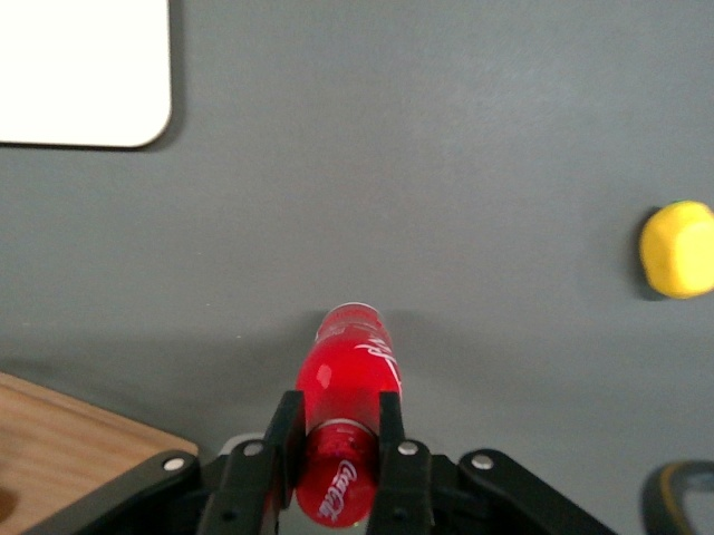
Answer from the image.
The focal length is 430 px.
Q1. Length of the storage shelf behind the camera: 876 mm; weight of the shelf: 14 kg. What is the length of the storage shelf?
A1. The storage shelf is 876 mm long.

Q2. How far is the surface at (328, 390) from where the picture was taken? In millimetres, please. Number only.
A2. 177

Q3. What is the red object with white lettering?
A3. It is a Coca-Cola bottle.

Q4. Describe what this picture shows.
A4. A black gripper holds a red Coca-Cola bottle above a gray surface, with a yellow object on the right, a white item with a rounded corner at the top left and a piece of wood at the lower left.

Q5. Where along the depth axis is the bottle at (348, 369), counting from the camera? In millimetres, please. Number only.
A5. 188

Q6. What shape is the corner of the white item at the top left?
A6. The corner is rounded.

